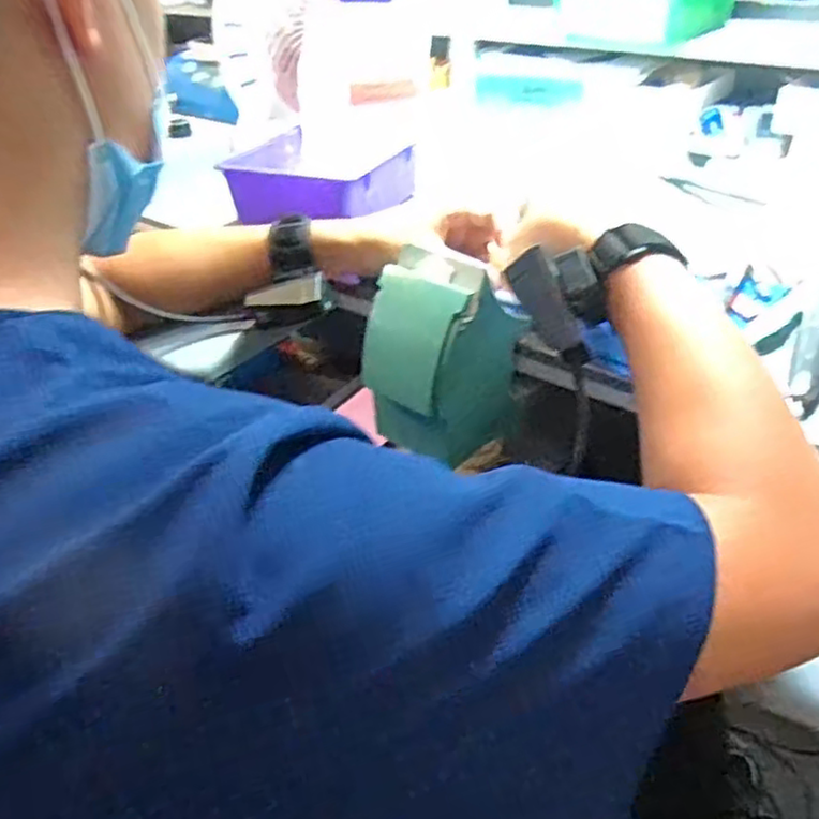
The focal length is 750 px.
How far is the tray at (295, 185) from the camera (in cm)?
75.8
